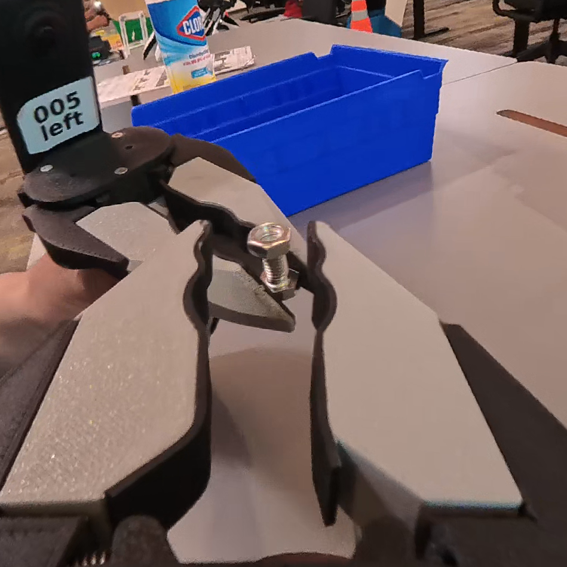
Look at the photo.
Prompt: Relative to the spot at (285, 282), how far back does the spot at (242, 144) sit? Measure in cm.
Response: 24.8

Prompt: Relative to the spot at (477, 282), how far back does the spot at (112, 39) sit? Measure in cm.
Response: 191.0

Prompt: Relative to the spot at (435, 413), how far back does the spot at (553, 325) sit? Measure in cm.
Response: 23.2

